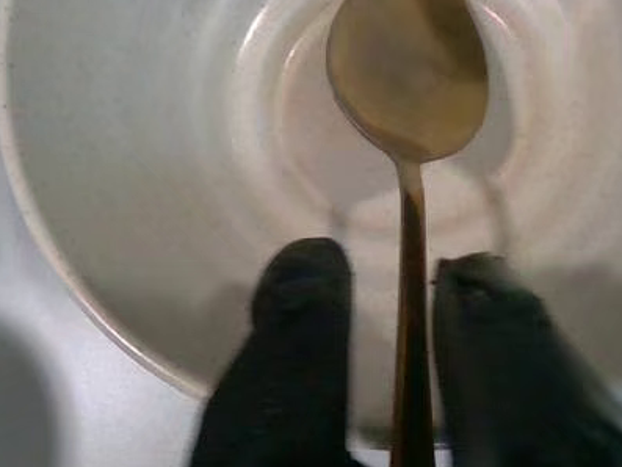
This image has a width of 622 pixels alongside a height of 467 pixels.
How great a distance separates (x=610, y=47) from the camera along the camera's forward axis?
148 millimetres

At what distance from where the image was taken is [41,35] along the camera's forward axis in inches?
5.30

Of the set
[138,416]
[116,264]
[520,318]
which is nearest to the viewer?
[520,318]

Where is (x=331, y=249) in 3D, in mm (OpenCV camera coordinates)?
(3, 3, 97)

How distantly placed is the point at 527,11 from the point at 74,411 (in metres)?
0.162

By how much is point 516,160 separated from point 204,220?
7.8cm

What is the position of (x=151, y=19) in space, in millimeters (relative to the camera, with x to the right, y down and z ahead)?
(-39, -52, 155)

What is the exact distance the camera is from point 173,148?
0.159m

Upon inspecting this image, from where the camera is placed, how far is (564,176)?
0.150m

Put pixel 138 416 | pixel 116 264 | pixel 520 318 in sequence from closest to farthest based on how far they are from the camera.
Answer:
pixel 520 318
pixel 116 264
pixel 138 416

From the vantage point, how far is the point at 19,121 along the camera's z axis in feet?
0.420

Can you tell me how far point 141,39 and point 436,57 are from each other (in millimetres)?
70

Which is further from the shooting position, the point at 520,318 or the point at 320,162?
the point at 320,162

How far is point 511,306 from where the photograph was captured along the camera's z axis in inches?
3.12

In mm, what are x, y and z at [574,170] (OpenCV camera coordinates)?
(62, -15, 149)

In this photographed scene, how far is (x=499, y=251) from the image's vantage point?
0.499ft

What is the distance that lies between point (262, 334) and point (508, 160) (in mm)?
102

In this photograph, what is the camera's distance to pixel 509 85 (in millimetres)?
158

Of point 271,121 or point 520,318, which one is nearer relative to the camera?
point 520,318

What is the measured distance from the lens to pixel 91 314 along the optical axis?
0.386ft

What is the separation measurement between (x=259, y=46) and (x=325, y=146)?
3.2 cm

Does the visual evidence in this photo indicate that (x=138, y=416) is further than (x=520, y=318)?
Yes

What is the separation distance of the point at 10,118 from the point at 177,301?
0.160 feet
